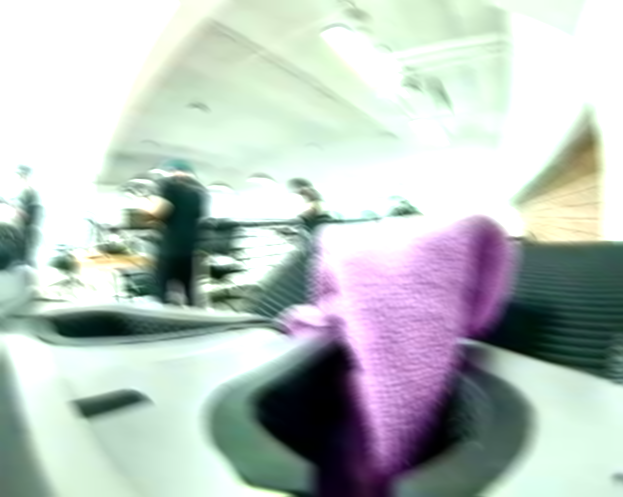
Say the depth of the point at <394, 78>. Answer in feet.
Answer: 7.4
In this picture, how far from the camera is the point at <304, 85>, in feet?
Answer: 10.7
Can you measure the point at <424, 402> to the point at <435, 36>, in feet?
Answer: 10.5
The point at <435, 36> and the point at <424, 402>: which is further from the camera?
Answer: point at <435, 36>
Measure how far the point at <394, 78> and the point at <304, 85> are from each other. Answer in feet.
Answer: 5.1
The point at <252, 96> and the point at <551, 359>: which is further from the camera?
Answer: point at <252, 96>
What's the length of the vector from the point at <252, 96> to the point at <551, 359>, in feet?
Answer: 14.8
